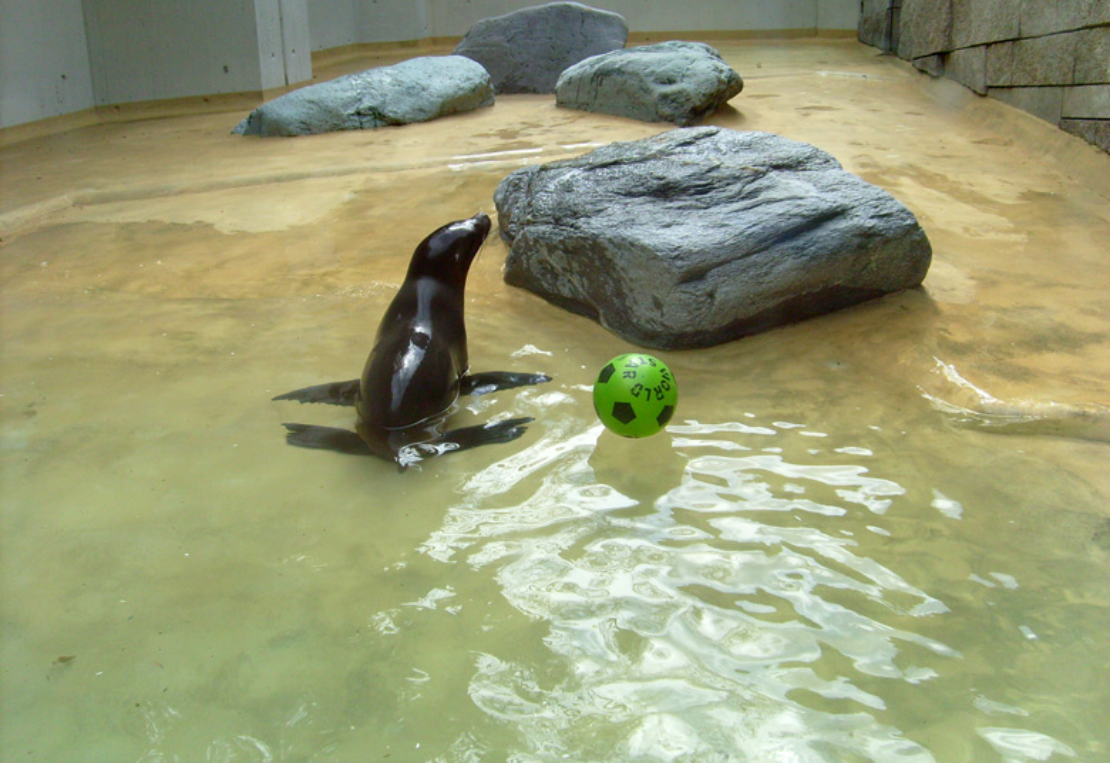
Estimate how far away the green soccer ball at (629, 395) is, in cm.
304.9
